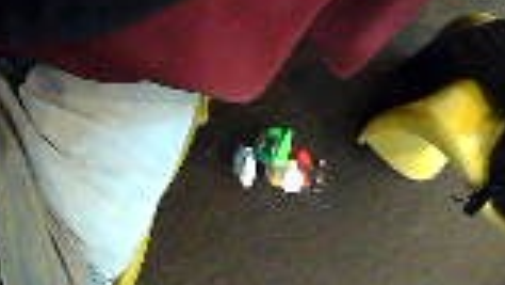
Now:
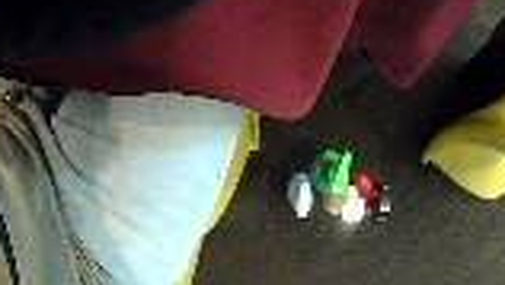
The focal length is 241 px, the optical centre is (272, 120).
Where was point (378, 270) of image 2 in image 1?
[315, 238]
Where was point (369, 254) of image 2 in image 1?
[308, 224]
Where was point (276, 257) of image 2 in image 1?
[221, 225]
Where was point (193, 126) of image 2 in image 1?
[157, 104]
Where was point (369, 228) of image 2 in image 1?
[306, 200]
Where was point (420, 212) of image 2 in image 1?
[353, 188]
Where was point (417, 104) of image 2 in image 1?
[358, 90]
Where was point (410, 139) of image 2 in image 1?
[348, 122]
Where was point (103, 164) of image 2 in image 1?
[77, 137]
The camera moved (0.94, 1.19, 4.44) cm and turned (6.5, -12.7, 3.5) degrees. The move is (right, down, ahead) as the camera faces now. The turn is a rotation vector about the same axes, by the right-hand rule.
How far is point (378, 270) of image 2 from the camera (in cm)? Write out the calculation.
In image 1: (315, 238)
Lens distortion: too large to triangulate
Estimated depth ~ 72.6 cm
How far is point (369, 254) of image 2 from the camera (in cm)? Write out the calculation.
In image 1: (308, 224)
Lens distortion: too large to triangulate
Estimated depth ~ 74.1 cm
